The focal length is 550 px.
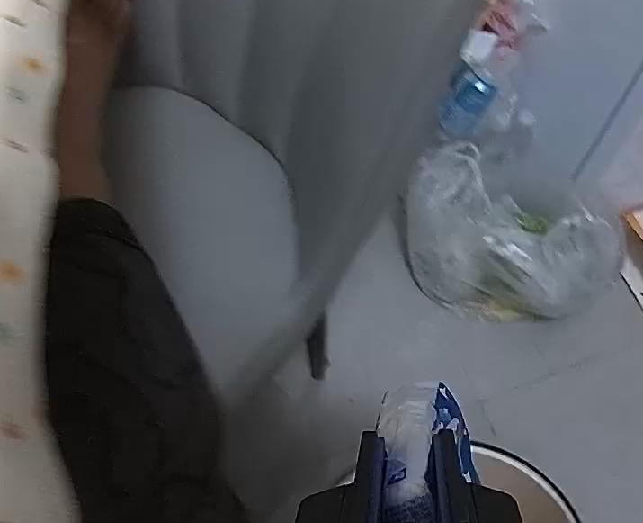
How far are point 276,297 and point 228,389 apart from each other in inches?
3.34

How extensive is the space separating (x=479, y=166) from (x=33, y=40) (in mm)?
752

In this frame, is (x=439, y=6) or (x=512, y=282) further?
(x=512, y=282)

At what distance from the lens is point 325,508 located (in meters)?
0.090

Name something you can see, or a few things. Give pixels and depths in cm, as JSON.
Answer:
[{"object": "blue tissue pack", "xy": [422, 498], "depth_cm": 10.4}, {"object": "bin", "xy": [552, 498], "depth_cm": 38.8}]

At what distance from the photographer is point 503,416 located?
85.2 cm

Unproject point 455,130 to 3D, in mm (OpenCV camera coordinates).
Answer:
(214, -218, 873)

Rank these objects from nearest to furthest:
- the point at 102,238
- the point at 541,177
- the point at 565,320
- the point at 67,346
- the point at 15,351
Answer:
the point at 15,351
the point at 67,346
the point at 102,238
the point at 541,177
the point at 565,320

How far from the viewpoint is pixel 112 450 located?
0.268m

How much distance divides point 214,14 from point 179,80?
98 millimetres

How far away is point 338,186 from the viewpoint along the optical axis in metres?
0.395

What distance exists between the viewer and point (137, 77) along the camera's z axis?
56.7 centimetres

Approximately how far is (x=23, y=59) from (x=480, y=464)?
0.414 m

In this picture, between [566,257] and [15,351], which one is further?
[566,257]

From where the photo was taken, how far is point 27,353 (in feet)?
0.426

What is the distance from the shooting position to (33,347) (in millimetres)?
135

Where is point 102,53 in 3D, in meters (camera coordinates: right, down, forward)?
(-0.196, -0.183, 0.436)

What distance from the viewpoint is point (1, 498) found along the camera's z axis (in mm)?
98
